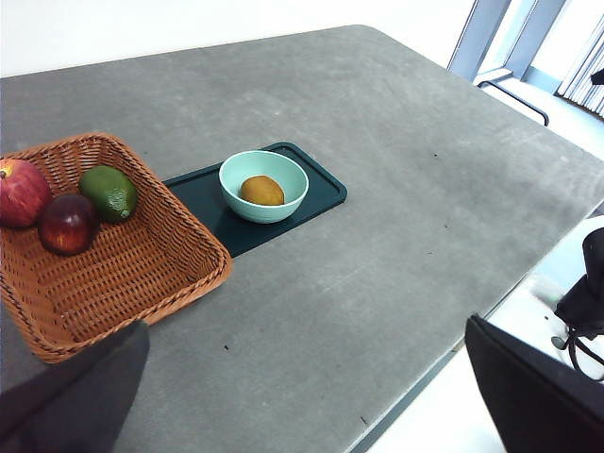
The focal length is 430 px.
Carrying the red fruit @ (25, 195) to the bowl @ (248, 164) means a horizontal move to the right in the frame.
Compared with the green fruit @ (106, 186), the bowl @ (248, 164) sits to the right in the photo.
